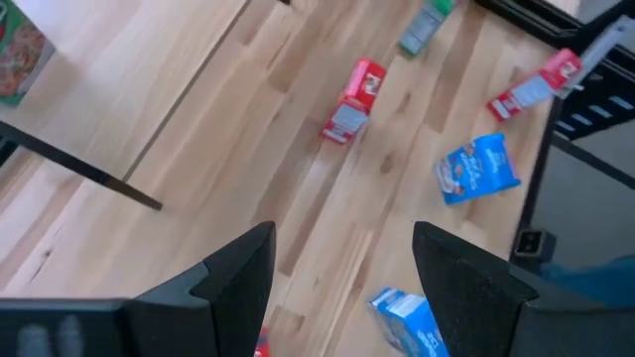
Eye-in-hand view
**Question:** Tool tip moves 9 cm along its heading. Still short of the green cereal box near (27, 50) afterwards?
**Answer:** yes

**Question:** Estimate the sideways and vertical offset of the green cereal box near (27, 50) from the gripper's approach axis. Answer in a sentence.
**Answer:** The sideways and vertical offset from the gripper's axis to the green cereal box near (27, 50) is 10.9 in to the left and 2.7 in up.

